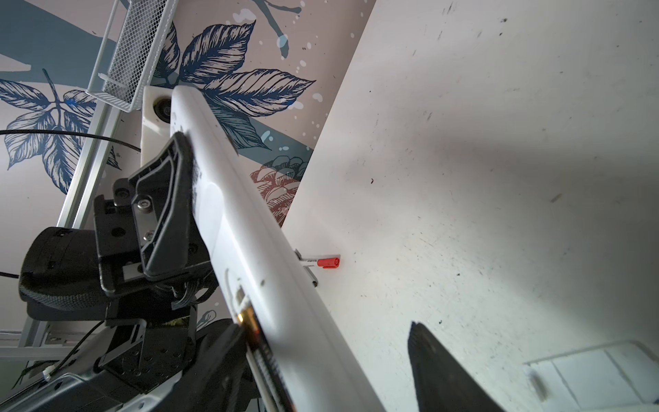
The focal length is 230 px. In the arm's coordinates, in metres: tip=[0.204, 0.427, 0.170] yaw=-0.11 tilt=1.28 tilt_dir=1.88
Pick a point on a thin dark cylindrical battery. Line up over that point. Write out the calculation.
Thin dark cylindrical battery: at (265, 364)
Going straight down, the gripper lands at: (492, 349)
Gap right in the image ≈ -0.004 m
Gap up in the image ≈ -0.009 m
Image right, in the arm's axes = (cos(yaw), sin(yaw)) = (cos(-0.11), sin(-0.11)) = (0.994, -0.110)
Image up, in the arm's axes = (-sin(yaw), cos(yaw)) = (0.110, 0.994)
Move = gap right × image right + gap up × image up = -0.004 × (0.994, -0.110) + (-0.009) × (0.110, 0.994) = (-0.005, -0.009) m
Goal = tip + move = (0.204, 0.427) + (-0.005, -0.009) = (0.199, 0.418) m
Length of the move = √((-0.005)² + (-0.009)²) = 0.010 m
Lined up to begin with (within 0.02 m)? 0.010 < 0.02, so yes
